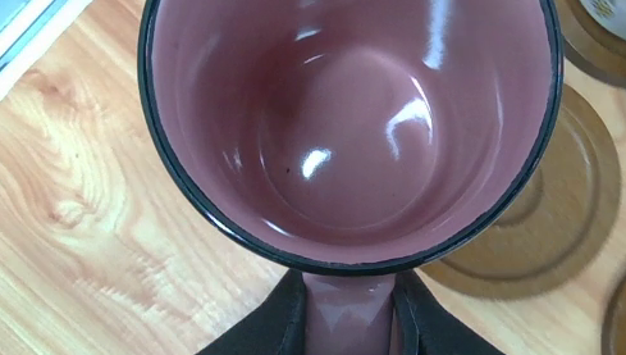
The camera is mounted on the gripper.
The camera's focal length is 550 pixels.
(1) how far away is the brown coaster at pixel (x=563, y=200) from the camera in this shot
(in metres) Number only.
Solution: 0.245
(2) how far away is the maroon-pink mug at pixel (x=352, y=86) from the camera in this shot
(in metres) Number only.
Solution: 0.151
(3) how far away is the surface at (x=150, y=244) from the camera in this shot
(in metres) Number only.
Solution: 0.275
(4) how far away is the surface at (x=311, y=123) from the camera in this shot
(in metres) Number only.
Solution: 0.151
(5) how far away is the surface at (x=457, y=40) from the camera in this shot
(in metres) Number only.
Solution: 0.134
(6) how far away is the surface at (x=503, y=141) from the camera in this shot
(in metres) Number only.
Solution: 0.120
